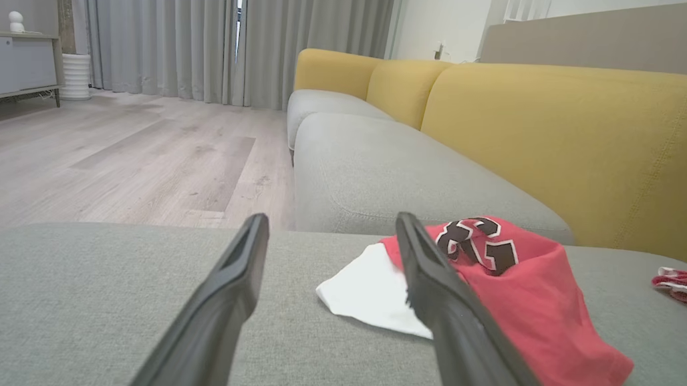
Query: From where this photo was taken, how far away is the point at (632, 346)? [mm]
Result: 293
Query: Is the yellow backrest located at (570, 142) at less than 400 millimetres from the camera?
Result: No.
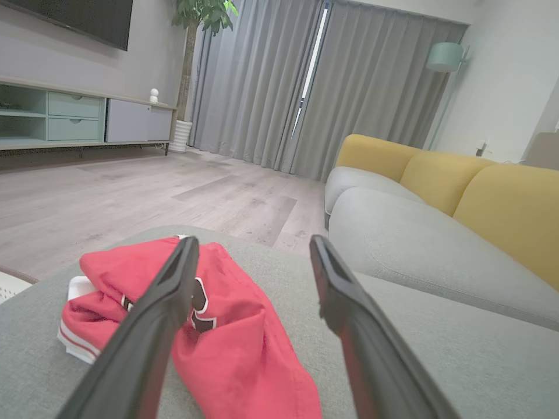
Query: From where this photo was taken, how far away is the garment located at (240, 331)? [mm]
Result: 230
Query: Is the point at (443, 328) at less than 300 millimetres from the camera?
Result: No.
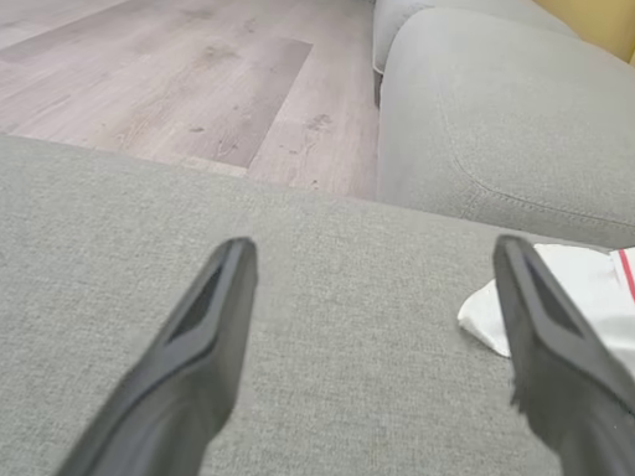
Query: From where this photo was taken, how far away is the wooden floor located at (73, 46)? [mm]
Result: 1709
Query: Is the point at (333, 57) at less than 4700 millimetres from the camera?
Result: Yes.
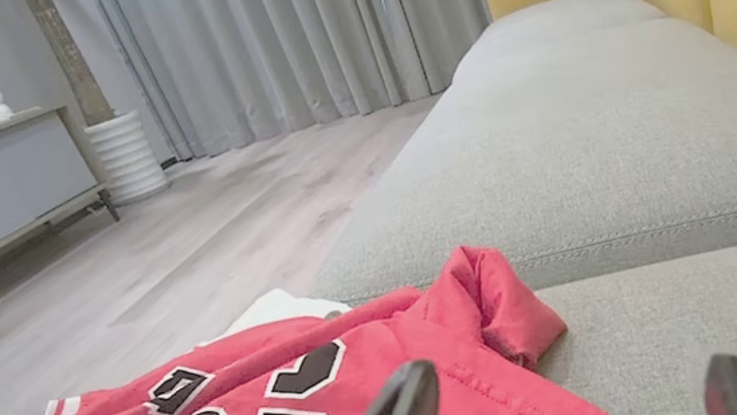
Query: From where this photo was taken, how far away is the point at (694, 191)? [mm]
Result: 507
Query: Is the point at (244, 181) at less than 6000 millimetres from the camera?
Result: Yes.
